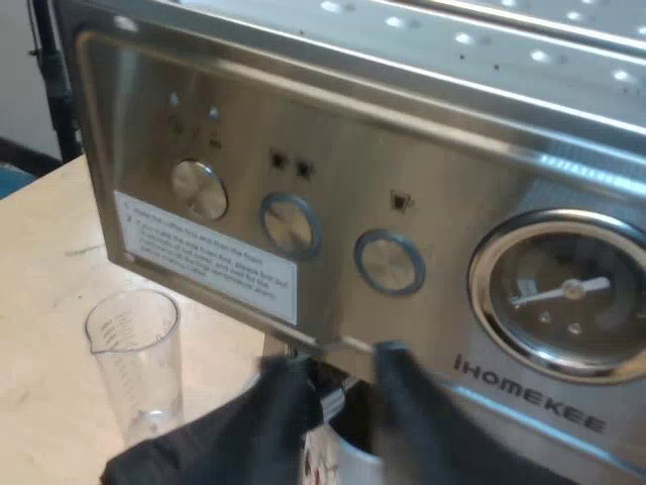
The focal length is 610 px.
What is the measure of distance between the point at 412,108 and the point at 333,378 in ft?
0.401

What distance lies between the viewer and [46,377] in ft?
1.510

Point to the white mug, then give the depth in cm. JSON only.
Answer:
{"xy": [338, 460], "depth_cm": 26.7}

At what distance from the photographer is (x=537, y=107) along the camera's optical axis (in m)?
0.125

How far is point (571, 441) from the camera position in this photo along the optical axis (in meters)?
0.163

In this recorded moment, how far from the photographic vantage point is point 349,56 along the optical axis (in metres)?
0.137

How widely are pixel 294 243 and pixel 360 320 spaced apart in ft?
0.097

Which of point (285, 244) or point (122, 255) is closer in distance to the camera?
point (285, 244)

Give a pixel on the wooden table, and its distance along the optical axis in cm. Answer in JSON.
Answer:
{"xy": [50, 303], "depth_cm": 51.9}

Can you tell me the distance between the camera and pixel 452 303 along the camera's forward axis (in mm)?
158

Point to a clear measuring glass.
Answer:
(136, 359)

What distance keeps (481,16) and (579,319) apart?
0.080 meters

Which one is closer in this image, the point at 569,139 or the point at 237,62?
the point at 569,139

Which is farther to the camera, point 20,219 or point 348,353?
point 20,219

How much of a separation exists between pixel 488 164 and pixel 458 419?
2.59 inches

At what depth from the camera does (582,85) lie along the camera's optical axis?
5.15 inches

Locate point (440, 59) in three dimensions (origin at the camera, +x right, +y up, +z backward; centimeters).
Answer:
(2.4, 4.3, -13.7)

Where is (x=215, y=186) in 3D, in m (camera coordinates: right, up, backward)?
(-0.033, 0.019, -0.175)

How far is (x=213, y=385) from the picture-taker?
463 mm

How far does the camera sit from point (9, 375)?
1.508 ft
